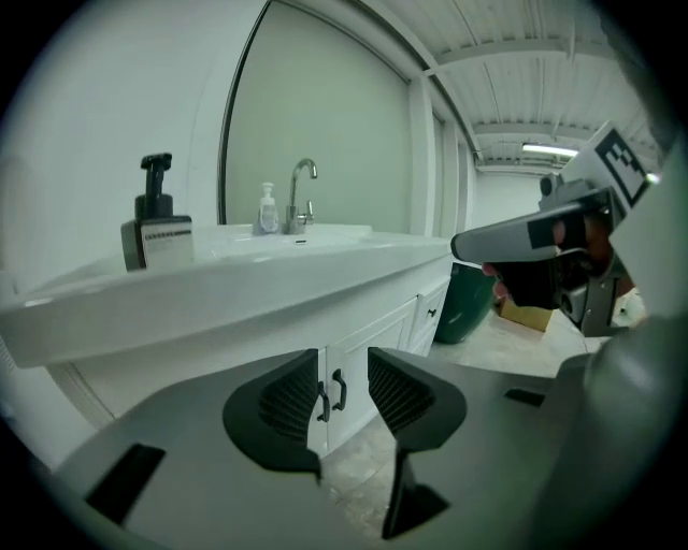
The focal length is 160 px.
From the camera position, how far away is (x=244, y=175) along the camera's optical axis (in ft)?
1.89

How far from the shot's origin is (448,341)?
3.478 feet

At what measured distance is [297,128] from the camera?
0.65m

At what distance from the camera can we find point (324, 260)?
0.504 ft

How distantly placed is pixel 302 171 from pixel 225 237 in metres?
0.54

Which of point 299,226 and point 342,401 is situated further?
point 299,226

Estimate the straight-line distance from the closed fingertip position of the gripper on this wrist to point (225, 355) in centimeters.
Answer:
12.7

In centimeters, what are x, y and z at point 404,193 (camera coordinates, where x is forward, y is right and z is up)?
(141.1, 57.3, 75.8)

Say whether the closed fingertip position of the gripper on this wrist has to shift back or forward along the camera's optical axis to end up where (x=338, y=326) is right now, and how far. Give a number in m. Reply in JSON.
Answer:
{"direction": "forward", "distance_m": 0.114}

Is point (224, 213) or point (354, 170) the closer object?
point (224, 213)

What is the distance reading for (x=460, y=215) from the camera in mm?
2666

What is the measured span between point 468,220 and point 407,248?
12.107 feet

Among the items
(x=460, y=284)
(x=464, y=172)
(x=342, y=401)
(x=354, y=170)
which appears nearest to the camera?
(x=342, y=401)

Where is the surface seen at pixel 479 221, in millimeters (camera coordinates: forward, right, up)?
(3369, 3483, 1320)

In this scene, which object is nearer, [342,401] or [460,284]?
[342,401]

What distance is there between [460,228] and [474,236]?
3.51 m

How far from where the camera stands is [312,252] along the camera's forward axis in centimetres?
14.6

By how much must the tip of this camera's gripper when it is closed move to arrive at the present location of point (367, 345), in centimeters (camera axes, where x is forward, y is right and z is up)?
(18.8, 3.5, -8.8)

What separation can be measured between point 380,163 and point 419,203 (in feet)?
2.12

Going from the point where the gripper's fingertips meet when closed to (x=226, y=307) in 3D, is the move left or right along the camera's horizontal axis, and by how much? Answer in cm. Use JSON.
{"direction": "left", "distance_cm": 9.4}

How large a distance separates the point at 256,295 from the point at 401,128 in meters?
1.85

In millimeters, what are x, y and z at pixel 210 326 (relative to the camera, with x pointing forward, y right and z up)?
(95, -98, -39)

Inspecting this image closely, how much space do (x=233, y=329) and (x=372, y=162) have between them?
4.260ft

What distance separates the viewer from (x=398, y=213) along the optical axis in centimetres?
140.0

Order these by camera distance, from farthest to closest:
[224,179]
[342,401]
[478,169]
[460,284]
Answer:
1. [478,169]
2. [460,284]
3. [224,179]
4. [342,401]

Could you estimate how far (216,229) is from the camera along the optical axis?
17.31 inches

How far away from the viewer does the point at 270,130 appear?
57.7cm
